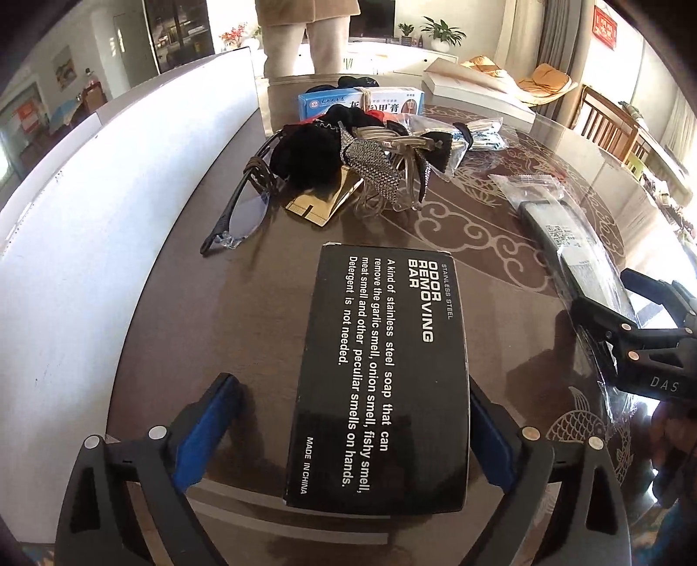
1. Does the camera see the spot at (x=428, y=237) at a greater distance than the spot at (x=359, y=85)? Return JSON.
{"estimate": false}
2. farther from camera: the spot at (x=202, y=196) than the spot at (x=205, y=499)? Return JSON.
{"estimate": true}
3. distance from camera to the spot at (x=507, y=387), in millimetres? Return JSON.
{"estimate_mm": 115}
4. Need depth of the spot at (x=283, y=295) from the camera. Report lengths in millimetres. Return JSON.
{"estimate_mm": 146}
